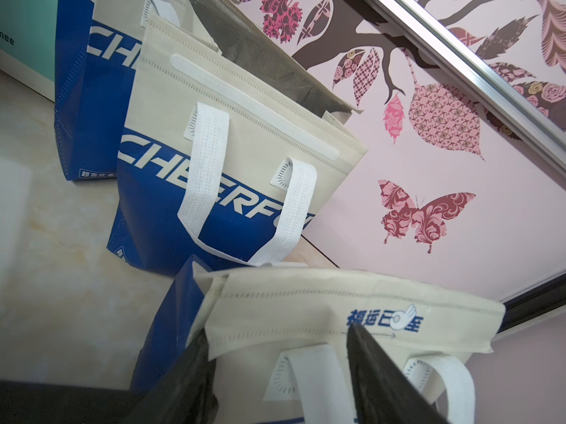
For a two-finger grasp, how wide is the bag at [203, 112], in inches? 6.9 in
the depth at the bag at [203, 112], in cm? 18.6 cm
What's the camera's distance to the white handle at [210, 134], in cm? 18.8 cm
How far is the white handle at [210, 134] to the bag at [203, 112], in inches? 0.7 in
